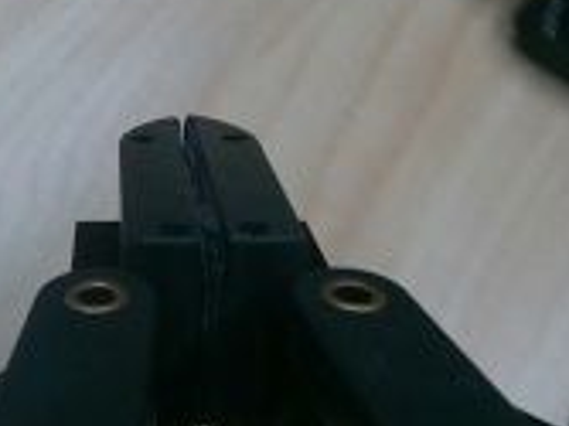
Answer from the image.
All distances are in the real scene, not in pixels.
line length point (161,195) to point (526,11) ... 0.139 metres.
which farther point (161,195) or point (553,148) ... Point (553,148).
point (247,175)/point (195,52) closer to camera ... Point (247,175).
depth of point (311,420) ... 0.078 metres.
